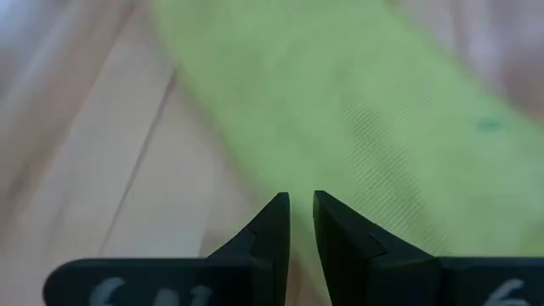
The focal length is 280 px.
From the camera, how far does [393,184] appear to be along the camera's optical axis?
13.3 centimetres

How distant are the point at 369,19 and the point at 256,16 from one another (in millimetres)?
73

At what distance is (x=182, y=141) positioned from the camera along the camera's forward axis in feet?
0.478

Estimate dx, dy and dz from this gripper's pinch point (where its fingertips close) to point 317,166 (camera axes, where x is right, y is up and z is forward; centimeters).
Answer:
(1.1, 1.4, 2.7)

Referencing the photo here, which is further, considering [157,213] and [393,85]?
[393,85]

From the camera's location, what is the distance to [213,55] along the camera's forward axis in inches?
6.38

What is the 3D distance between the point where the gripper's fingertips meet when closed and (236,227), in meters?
0.036

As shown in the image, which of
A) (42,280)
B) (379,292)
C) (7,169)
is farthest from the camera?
(7,169)

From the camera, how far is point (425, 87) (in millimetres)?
155

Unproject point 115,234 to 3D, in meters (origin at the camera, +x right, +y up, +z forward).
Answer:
(-0.074, -0.036, 0.126)

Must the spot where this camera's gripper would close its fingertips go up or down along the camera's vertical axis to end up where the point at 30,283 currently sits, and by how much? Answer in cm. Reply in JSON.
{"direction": "down", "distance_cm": 3.6}

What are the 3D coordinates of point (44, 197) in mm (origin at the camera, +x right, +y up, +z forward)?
(-112, -20, 133)

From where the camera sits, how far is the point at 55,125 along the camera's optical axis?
0.150 meters

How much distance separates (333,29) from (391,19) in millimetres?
40

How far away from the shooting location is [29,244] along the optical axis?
0.124 m

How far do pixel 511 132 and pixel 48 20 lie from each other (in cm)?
29.1

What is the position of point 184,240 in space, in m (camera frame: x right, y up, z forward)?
(-0.041, -0.039, 0.125)

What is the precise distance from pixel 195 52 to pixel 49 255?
0.414 feet

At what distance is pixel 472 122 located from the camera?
0.482 feet

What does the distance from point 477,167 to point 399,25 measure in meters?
0.099

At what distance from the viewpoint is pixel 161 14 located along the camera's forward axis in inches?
6.82

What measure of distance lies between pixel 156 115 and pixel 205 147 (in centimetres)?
3.5

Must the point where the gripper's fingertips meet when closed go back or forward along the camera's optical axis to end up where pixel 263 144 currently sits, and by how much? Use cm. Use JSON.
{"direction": "forward", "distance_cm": 3.2}

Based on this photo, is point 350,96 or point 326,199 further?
point 350,96

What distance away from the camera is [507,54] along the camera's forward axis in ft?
0.568

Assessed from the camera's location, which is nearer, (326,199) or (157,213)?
(326,199)

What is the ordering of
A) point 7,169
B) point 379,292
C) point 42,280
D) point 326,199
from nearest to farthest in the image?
point 379,292, point 326,199, point 42,280, point 7,169
